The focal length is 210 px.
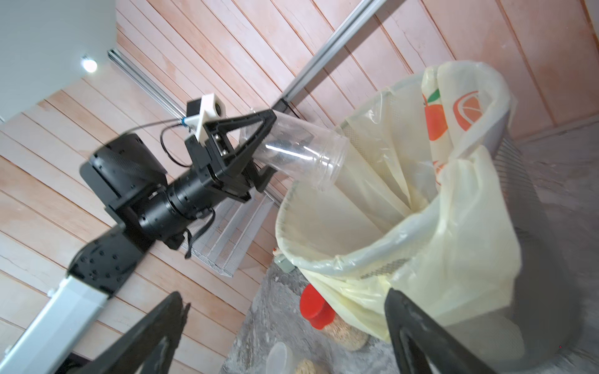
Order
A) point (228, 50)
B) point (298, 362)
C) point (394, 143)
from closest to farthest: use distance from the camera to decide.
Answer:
point (394, 143)
point (298, 362)
point (228, 50)

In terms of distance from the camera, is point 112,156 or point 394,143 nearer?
point 112,156

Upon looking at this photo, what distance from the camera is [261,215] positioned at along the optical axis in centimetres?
84.0

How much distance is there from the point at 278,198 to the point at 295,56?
0.585 m

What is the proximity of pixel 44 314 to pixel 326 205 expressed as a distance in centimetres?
37.4

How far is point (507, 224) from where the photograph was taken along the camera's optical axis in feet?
0.346

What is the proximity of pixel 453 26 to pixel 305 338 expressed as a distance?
67.7cm

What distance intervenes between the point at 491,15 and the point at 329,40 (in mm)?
271

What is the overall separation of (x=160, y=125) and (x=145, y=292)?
56.0cm

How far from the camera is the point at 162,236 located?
0.880ft

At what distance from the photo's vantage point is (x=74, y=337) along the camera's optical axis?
25.4cm

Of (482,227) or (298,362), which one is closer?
(482,227)

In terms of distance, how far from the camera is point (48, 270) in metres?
0.571

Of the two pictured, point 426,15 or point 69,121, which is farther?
point 69,121

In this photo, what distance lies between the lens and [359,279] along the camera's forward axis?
0.541ft

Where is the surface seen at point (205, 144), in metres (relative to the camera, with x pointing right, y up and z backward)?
(-0.087, 0.040, -0.223)

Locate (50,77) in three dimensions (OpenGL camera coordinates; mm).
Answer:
(-707, 297, -622)

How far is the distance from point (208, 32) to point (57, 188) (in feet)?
2.031

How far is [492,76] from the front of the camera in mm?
156

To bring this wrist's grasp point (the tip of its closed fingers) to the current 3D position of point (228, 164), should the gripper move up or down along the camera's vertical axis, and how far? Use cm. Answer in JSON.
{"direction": "up", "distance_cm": 7.0}

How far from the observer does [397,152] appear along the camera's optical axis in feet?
1.106

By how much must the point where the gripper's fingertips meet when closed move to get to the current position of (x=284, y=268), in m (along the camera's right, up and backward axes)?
(-0.012, -0.213, -0.608)

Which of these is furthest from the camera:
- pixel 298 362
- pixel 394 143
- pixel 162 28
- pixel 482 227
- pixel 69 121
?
pixel 69 121

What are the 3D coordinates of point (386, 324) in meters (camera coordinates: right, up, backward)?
(0.074, -0.098, -0.156)

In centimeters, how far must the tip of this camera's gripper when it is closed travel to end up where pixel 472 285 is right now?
10.2

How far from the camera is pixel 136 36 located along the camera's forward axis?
691mm

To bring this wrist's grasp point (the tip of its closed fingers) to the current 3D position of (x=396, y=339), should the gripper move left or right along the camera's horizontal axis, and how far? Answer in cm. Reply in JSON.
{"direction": "right", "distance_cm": 4.5}
